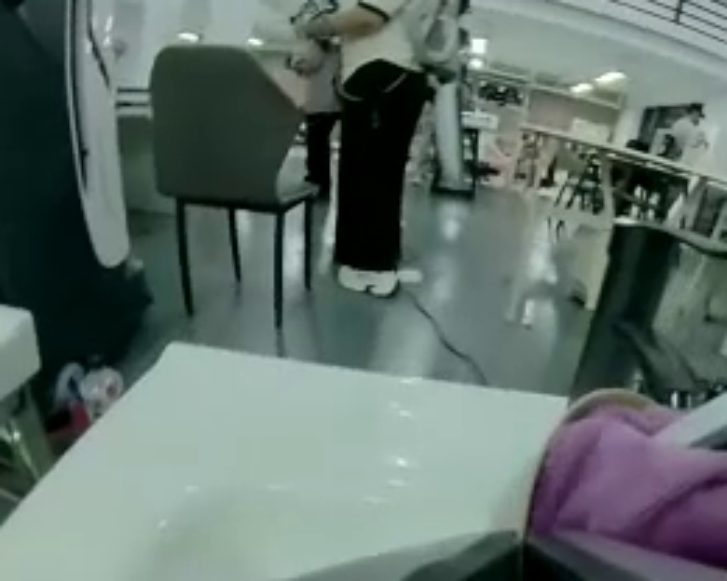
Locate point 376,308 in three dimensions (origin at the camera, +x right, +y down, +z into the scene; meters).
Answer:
(0.044, 0.065, 1.566)

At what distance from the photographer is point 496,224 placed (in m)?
2.907

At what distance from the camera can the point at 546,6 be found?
412.3cm

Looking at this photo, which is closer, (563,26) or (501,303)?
(501,303)

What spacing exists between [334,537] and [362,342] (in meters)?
1.130

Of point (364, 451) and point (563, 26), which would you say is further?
point (563, 26)

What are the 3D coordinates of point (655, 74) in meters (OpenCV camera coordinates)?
(3.417, -2.876, 4.133)

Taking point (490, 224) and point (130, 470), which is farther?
point (490, 224)

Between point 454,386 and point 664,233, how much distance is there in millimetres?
202

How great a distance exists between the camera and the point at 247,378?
1.132 feet

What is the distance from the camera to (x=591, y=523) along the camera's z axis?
0.242 feet

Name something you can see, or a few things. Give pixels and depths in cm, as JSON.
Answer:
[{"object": "distance", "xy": [381, 90], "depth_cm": 136.8}, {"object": "cloth", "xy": [658, 490], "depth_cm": 7.0}]

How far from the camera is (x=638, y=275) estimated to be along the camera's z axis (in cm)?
20.2

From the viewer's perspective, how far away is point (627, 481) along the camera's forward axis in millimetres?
75

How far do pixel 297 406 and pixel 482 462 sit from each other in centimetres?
14.1

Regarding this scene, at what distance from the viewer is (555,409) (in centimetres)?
30.0

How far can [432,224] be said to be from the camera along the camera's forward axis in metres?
2.708

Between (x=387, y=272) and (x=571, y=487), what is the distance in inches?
65.17
